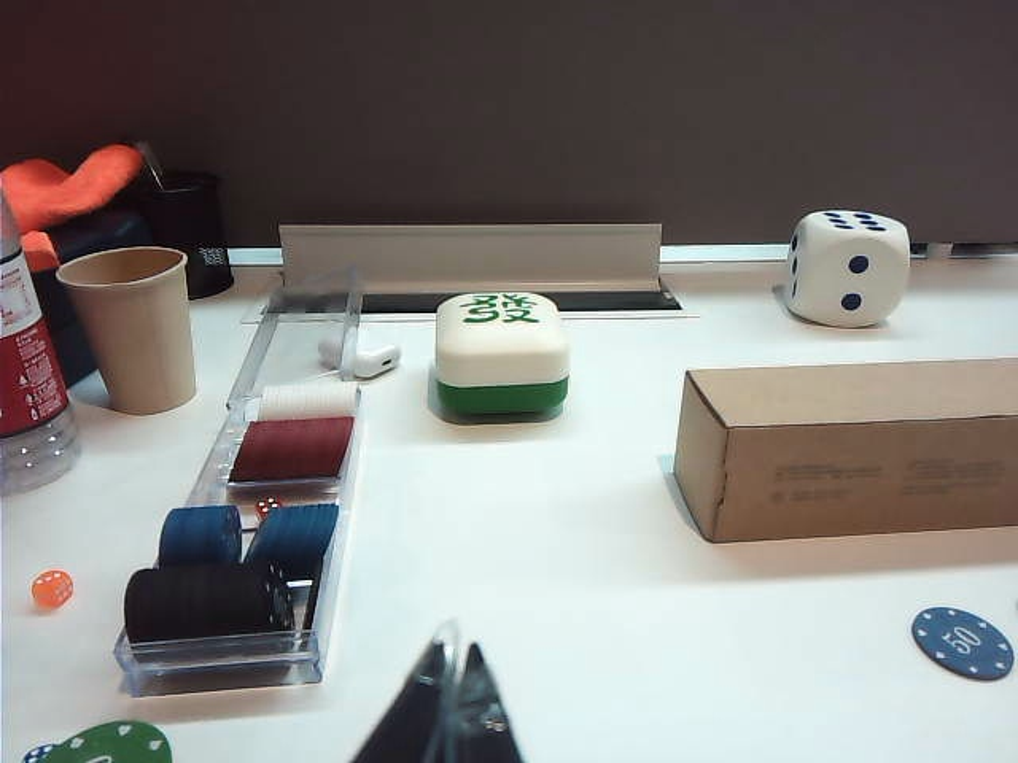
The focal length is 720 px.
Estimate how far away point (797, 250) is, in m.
0.62
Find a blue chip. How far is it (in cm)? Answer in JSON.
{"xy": [963, 644], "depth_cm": 30.6}
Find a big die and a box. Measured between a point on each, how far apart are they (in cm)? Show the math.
Big die: at (847, 267), depth ≈ 59.1 cm
Box: at (859, 450), depth ≈ 34.9 cm
Offset in the image plane ≈ 16.2 cm
Depth offset = 59.1 − 34.9 = 24.2 cm
Total distance = √(offset in the image plane² + depth offset²) = √(16.2² + 24.2²) = 29.1 cm
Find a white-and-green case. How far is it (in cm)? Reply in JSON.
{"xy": [501, 355], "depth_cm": 44.5}
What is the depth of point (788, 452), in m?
0.35
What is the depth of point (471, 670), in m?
0.29
